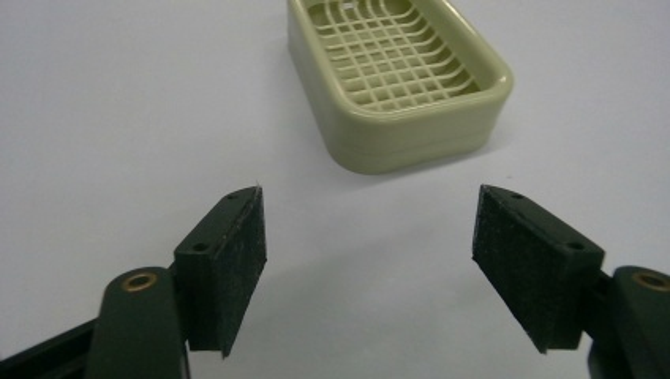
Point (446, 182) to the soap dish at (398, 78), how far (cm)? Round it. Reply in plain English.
The actual distance between point (446, 182) and the soap dish at (398, 78) is close to 6 centimeters.

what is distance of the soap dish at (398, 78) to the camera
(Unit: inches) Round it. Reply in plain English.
The range from the camera to the soap dish at (398, 78) is 7 inches.

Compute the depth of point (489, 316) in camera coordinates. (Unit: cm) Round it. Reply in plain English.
From the viewpoint of this photo, point (489, 316) is 12 centimeters away.

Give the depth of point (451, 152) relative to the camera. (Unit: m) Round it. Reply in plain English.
Seen from the camera, point (451, 152) lies at a depth of 0.17 meters.

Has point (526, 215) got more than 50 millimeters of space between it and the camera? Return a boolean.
True

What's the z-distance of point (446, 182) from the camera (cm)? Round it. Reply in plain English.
The estimated depth of point (446, 182) from the camera is 16 centimeters.

